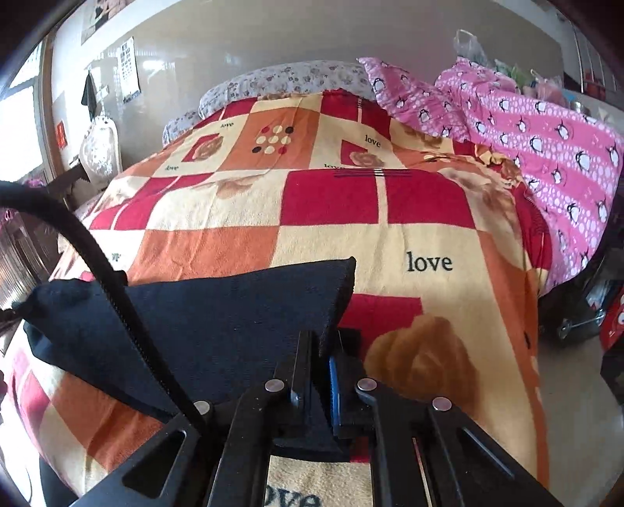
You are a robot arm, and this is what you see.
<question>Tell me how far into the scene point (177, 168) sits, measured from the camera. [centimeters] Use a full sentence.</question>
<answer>Point (177, 168) appears at a camera distance of 62.0 cm.</answer>
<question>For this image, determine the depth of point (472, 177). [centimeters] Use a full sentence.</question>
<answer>Looking through the camera, point (472, 177) is about 42.9 cm away.</answer>
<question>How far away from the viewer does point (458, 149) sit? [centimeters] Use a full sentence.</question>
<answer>The z-distance from the camera to point (458, 149) is 67.8 cm.</answer>
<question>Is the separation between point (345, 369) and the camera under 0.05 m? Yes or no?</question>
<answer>No.</answer>
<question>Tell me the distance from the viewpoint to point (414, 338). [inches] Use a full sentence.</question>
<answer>Point (414, 338) sits 7.6 in from the camera.</answer>
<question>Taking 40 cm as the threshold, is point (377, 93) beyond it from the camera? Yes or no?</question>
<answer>Yes.</answer>
